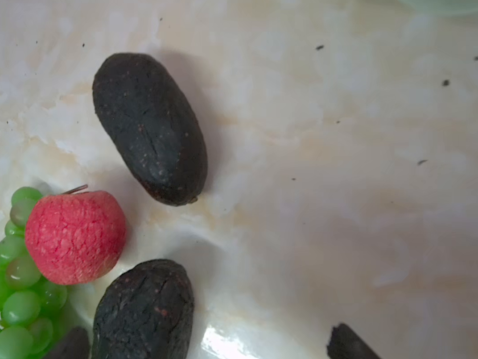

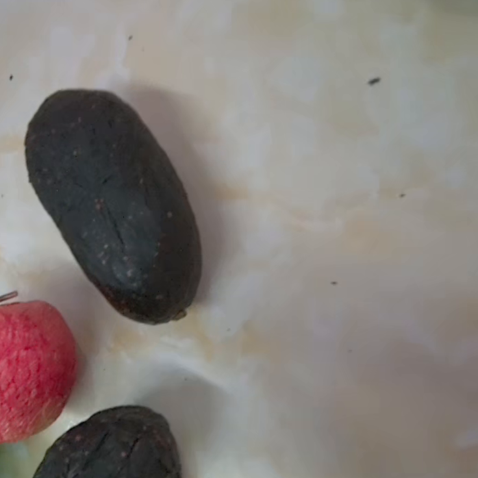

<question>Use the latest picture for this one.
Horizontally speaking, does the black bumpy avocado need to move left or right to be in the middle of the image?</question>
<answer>right</answer>
